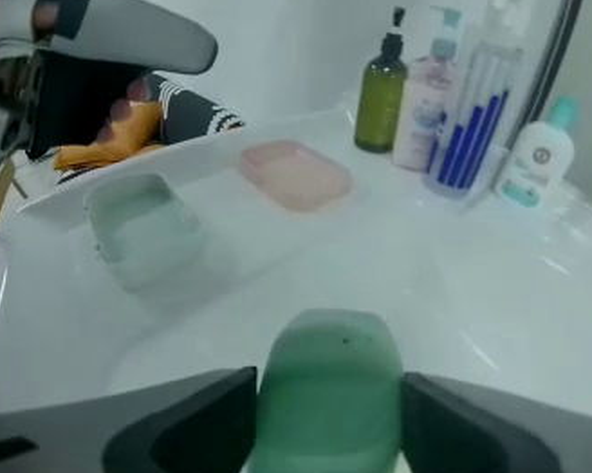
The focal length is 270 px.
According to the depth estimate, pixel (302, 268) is 0.207 m from the camera.
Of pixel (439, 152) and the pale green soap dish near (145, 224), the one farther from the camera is pixel (439, 152).
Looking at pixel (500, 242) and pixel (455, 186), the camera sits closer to pixel (500, 242).
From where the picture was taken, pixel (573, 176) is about 0.312 m away.
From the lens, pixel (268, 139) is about 0.345 m away.
